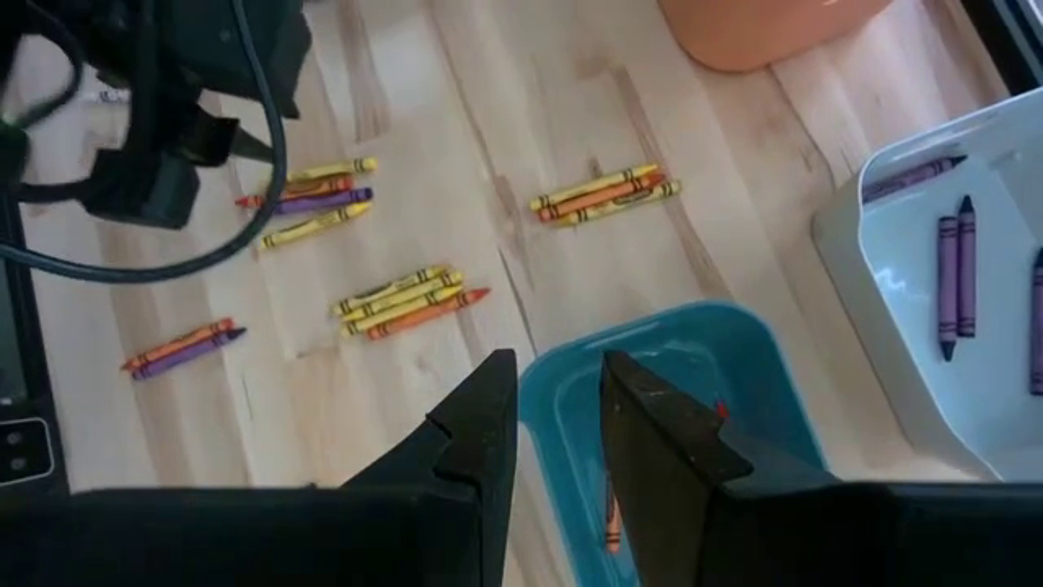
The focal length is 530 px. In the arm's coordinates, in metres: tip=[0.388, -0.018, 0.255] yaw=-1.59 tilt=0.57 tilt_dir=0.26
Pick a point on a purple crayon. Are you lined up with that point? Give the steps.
Purple crayon: pixel (947, 225)
Spot straight below the gripper: (600, 388)
Offset right in the image ≈ 0.223 m
Offset up in the image ≈ 0.103 m
Image right, in the arm's axes = (cos(yaw), sin(yaw)) = (cos(-1.59), sin(-1.59)) = (-0.019, -1.000)
Image up, in the arm's axes = (-sin(yaw), cos(yaw)) = (1.000, -0.019)
Move = offset right × image right + offset up × image up = 0.223 × (-0.019, -1.000) + 0.103 × (1.000, -0.019) = (0.099, -0.225) m
Goal = tip + move = (0.388, -0.018) + (0.099, -0.225) = (0.487, -0.243) m
Distance to move = √(0.099² + (-0.225)²) = 0.246 m
Lined up (within 0.02 m)? 0.246 ≥ 0.02, so no
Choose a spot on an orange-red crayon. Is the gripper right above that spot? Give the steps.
Orange-red crayon: pixel (646, 181)
Spot straight below the gripper: (600, 388)
Offset right in the image ≈ 0.034 m
Offset up in the image ≈ 0.141 m
Image right, in the arm's axes = (cos(yaw), sin(yaw)) = (cos(-1.59), sin(-1.59)) = (-0.019, -1.000)
Image up, in the arm's axes = (-sin(yaw), cos(yaw)) = (1.000, -0.019)
Move = offset right × image right + offset up × image up = 0.034 × (-0.019, -1.000) + 0.141 × (1.000, -0.019) = (0.140, -0.037) m
Goal = tip + move = (0.388, -0.018) + (0.140, -0.037) = (0.528, -0.055) m
Distance to move = √(0.140² + (-0.037)²) = 0.145 m
Lined up (within 0.02 m)? 0.145 ≥ 0.02, so no
